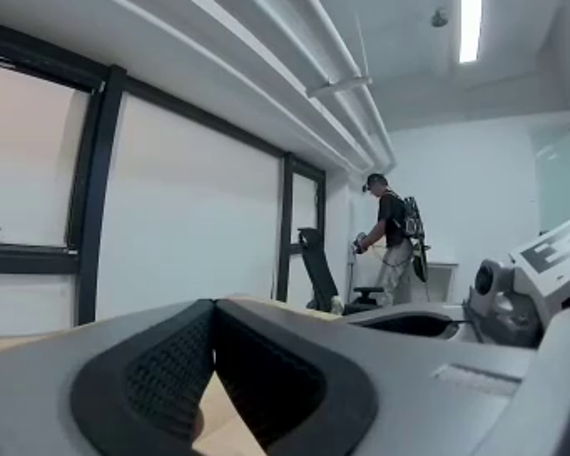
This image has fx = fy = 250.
Question: Guess how far pixel (x=82, y=204) is from the lens. Give it in feet.
Answer: 3 ft

Question: Guess how far pixel (x=348, y=106) is from the lens. Give it in feet.
Answer: 6 ft

Question: Guess how far pixel (x=351, y=9) is from the lens. Give it in feet.
Answer: 7 ft

